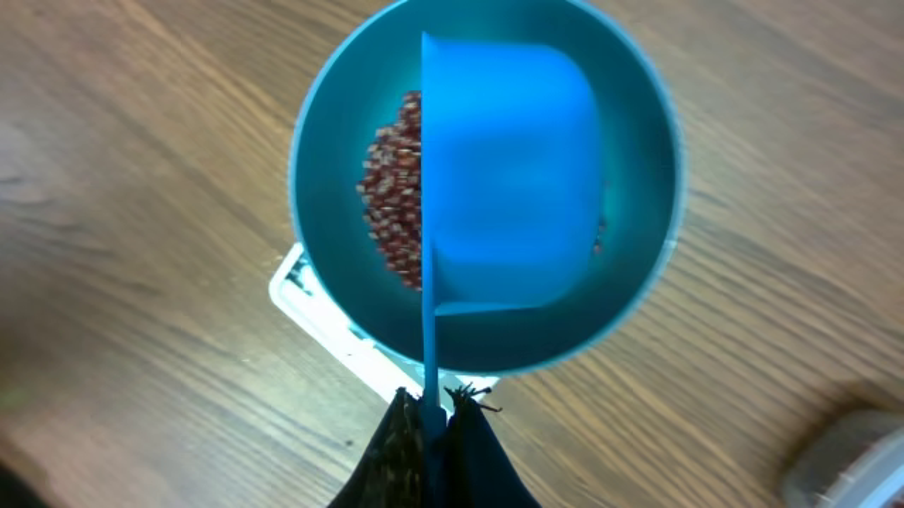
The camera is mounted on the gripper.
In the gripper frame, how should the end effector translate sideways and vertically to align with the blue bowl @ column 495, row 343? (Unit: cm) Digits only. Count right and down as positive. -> [+2.2, +6.1]
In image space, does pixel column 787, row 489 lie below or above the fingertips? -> below
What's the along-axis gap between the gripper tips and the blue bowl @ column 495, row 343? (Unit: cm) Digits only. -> 11.2
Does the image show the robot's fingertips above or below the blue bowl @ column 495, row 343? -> below
